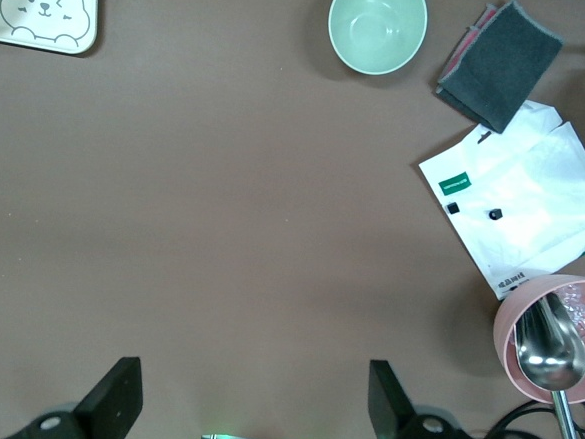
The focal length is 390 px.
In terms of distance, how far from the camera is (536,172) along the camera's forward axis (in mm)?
575

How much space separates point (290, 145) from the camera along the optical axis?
0.561 meters

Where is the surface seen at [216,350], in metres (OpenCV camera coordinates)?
(-0.127, 0.219, 0.639)

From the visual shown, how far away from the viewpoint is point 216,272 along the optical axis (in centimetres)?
60.5

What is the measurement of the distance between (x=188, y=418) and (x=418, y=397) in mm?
407

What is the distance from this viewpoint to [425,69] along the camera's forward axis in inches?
21.32

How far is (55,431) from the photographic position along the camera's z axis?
3.89 inches

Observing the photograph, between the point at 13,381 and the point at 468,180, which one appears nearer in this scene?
the point at 468,180

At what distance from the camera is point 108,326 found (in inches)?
24.50

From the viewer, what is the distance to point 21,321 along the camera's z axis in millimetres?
615

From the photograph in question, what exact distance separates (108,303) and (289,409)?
0.358m

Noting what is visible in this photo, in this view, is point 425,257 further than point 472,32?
Yes

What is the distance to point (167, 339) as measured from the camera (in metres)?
0.631

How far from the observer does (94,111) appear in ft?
1.778

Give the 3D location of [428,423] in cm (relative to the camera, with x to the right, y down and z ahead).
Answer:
(3.7, 5.6, 10.4)

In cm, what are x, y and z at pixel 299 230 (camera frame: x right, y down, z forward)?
(1.0, 1.7, 59.2)

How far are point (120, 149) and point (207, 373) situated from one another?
39.0cm

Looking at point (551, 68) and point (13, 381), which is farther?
point (13, 381)

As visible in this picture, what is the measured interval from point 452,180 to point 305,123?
23.1cm

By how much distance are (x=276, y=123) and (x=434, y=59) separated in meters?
0.234

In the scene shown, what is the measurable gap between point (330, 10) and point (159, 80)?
0.246 m
